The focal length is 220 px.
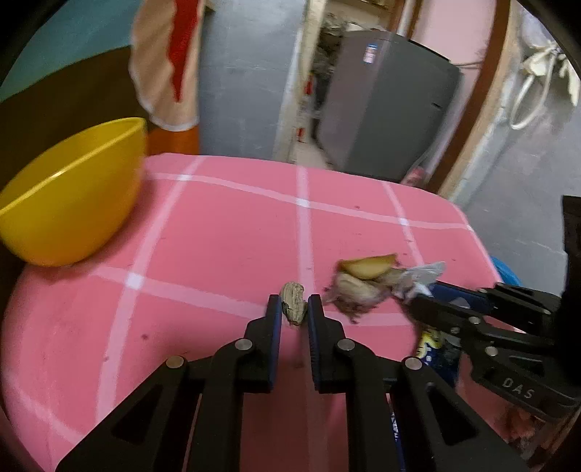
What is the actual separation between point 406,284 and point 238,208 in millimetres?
134

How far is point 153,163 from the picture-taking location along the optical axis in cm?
18.1

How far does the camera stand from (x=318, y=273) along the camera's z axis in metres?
0.147

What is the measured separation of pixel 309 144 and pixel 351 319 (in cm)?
149.2

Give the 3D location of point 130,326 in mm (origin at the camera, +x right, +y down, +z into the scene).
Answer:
(-85, 43, 89)

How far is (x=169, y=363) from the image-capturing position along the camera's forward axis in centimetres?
6.4

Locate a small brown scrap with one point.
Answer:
(293, 302)

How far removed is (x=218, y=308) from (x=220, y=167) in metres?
0.137

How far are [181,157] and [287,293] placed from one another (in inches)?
6.94

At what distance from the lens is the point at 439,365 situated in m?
0.103

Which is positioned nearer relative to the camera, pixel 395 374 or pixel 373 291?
pixel 395 374

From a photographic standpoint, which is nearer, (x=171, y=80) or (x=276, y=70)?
(x=171, y=80)

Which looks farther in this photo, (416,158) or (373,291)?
(416,158)

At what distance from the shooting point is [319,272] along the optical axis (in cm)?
14.8

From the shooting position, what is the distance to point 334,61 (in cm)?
100.2

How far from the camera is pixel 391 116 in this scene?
0.844 m

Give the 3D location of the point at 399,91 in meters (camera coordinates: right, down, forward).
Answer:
(0.485, -0.691, 0.739)

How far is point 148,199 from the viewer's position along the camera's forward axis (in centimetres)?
14.7
